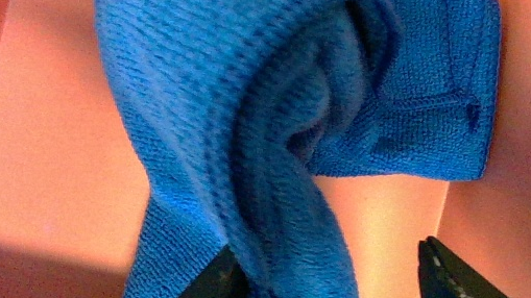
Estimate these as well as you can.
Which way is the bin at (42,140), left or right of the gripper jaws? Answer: left
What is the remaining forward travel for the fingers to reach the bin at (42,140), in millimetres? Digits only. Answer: 79
